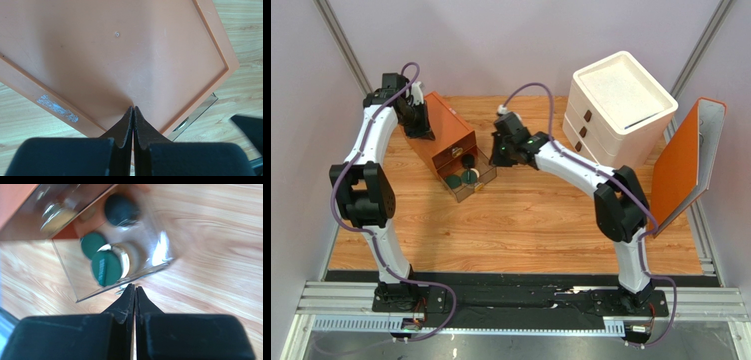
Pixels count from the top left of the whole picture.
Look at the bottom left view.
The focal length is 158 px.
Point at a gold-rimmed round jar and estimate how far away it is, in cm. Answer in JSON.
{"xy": [110, 265], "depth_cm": 21.6}
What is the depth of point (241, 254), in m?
0.201
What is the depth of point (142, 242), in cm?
25.8
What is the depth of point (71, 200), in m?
0.169
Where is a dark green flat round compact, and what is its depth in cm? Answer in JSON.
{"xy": [92, 244], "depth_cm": 28.7}
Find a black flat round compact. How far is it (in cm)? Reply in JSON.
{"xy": [121, 208], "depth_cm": 22.6}
